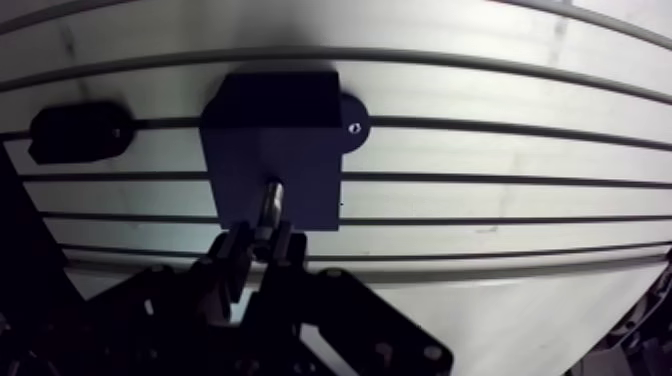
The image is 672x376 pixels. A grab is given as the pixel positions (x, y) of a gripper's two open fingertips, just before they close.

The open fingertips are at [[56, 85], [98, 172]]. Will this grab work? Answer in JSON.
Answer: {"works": true}

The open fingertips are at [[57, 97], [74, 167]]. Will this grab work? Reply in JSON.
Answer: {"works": true}

